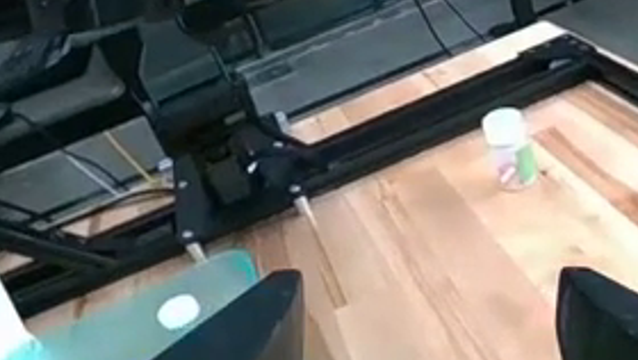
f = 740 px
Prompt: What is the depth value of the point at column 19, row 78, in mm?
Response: 1105 millimeters

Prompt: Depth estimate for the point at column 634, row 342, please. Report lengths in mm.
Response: 78 millimeters

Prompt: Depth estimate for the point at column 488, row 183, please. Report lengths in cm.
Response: 61.6 centimeters

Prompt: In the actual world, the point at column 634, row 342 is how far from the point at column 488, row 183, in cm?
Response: 55.0 centimeters

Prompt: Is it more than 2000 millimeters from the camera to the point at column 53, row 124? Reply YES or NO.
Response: NO

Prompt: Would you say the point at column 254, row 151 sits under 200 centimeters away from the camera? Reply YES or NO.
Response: YES

